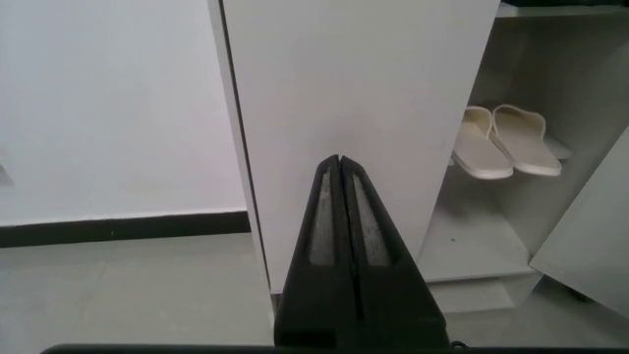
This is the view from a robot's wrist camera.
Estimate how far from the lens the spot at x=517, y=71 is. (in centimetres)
59.6 cm.
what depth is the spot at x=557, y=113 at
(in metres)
0.501 m.
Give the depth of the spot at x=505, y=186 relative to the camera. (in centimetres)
64.2 cm.
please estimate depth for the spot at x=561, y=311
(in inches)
25.6 in.
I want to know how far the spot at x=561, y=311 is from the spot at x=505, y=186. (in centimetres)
28.1 cm.
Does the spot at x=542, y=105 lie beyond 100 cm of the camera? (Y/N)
N.
